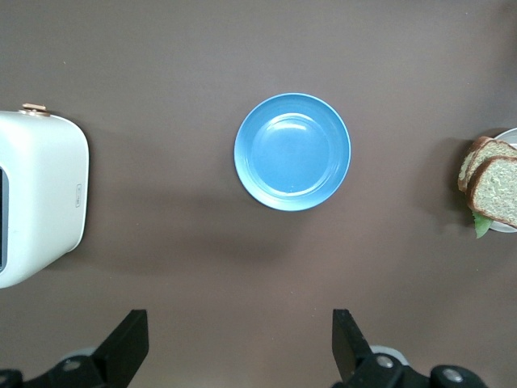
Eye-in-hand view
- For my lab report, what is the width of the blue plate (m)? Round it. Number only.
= 0.20
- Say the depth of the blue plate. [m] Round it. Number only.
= 0.55
